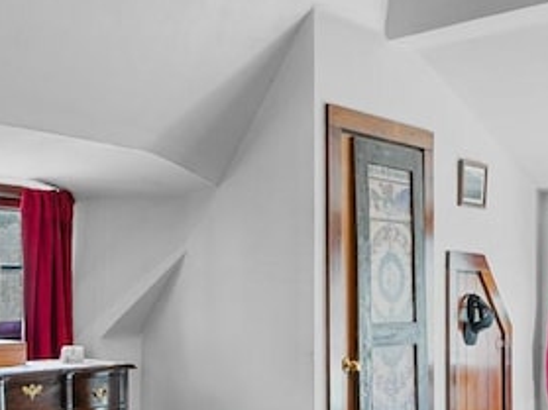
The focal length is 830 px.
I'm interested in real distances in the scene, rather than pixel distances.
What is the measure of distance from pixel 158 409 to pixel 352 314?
1204mm

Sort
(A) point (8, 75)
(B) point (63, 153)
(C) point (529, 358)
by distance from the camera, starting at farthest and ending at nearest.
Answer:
(C) point (529, 358) > (B) point (63, 153) > (A) point (8, 75)

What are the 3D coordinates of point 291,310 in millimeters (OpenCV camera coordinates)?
(75, 469, 3690)

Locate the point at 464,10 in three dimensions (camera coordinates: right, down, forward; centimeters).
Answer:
(82, -84, 390)

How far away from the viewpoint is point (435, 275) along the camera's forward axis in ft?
15.0

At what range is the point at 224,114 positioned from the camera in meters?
3.80

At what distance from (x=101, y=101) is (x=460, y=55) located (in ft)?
6.46

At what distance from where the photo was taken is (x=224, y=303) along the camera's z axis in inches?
156

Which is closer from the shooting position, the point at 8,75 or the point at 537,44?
the point at 8,75

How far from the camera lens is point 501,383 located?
16.7ft

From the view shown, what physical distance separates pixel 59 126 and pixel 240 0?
0.88 m

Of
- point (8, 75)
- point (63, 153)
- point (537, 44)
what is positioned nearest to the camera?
point (8, 75)

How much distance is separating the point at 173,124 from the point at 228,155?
42 centimetres

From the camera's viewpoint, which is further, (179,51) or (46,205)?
(46,205)

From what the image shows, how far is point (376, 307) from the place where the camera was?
4.02 metres

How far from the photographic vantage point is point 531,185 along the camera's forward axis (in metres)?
5.52

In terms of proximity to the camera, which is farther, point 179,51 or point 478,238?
point 478,238

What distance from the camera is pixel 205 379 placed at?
404cm

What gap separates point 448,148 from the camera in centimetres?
472

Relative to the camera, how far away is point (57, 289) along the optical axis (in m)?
4.25

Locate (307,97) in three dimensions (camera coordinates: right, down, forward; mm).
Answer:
(136, -468, 3762)

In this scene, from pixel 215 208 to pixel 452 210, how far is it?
1.44 metres

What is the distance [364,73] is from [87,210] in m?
1.62
